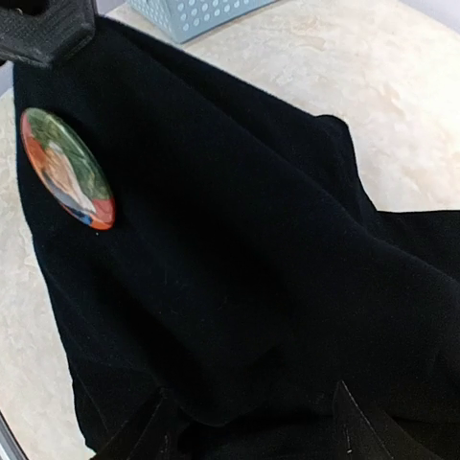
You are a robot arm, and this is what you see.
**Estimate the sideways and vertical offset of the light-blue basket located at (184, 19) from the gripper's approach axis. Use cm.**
left 7.3 cm / up 17.6 cm

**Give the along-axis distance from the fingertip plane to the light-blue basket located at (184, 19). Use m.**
0.333 m

